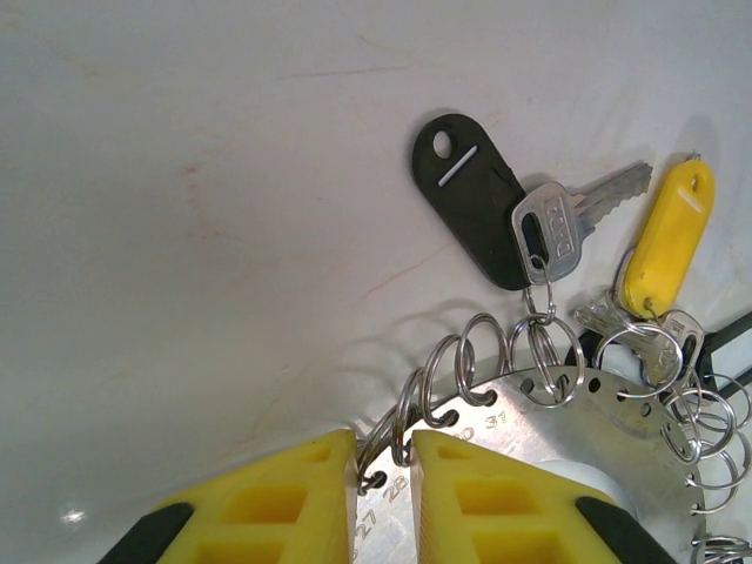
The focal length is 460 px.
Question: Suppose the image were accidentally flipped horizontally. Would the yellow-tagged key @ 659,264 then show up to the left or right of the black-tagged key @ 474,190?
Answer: Left.

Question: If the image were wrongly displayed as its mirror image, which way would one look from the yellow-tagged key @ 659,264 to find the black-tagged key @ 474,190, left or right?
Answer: Right.

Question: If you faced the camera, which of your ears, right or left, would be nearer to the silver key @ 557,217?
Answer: Left.

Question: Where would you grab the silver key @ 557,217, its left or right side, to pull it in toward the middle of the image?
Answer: Left.

